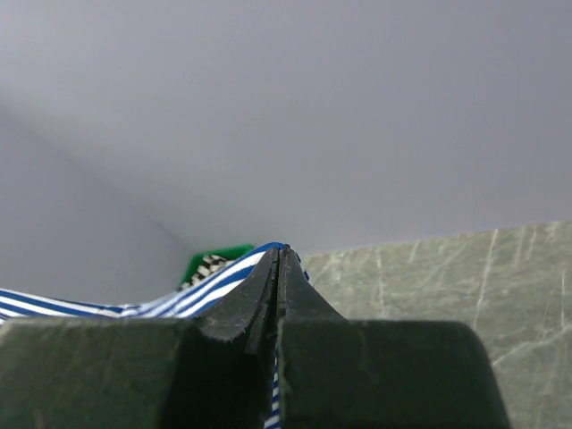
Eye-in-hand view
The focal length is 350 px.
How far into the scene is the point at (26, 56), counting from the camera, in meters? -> 0.621 meters
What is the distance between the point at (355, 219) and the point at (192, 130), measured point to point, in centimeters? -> 38.0 centimeters
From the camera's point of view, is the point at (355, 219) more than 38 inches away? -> no
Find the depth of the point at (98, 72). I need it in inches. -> 24.1 inches
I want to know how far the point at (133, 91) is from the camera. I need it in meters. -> 0.628 meters
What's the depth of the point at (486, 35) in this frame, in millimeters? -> 419 millimeters
